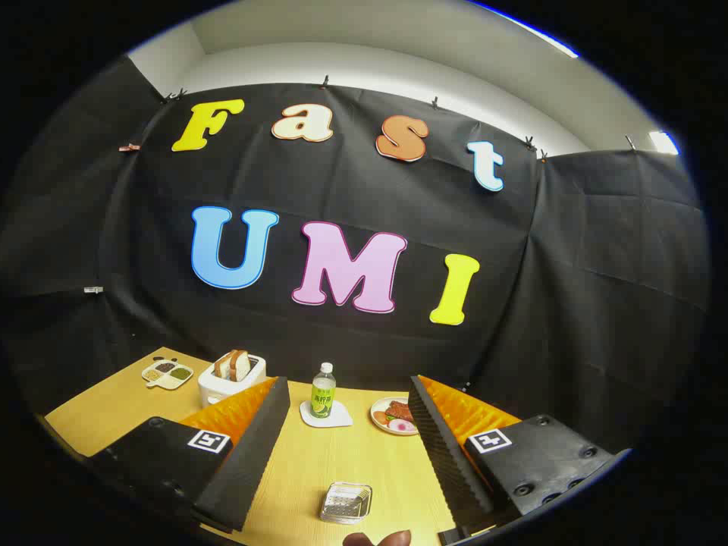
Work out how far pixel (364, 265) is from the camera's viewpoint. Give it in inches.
33.5in, roughly.
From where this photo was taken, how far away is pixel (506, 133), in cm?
Depth: 88.6cm.
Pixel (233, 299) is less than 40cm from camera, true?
No.
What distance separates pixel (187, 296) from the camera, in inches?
The camera is 30.4in from pixel (187, 296).
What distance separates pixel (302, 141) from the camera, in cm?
Approximately 77.9cm.
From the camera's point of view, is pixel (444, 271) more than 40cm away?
Yes.
